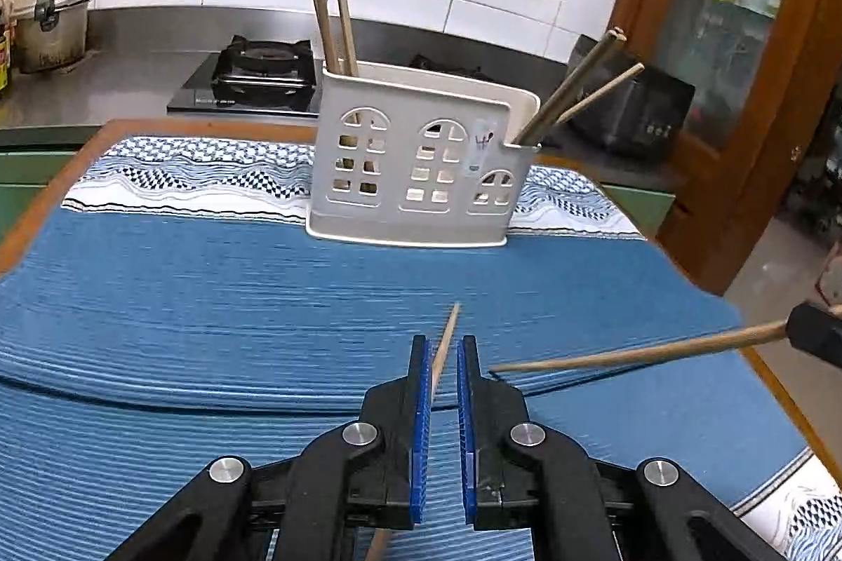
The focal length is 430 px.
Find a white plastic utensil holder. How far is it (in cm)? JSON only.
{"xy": [397, 165], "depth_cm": 33.9}
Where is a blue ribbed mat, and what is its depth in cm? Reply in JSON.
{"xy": [197, 292], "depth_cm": 27.1}
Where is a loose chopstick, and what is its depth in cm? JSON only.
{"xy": [448, 326], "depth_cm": 31.4}
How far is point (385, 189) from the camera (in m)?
0.351
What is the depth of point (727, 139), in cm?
87.5
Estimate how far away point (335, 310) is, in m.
0.299
